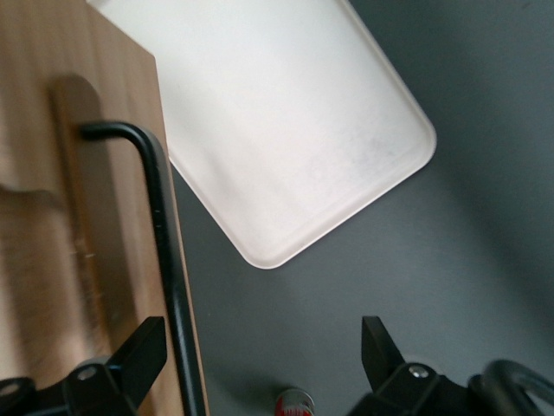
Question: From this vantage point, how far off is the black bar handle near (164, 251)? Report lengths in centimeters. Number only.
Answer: 14.4

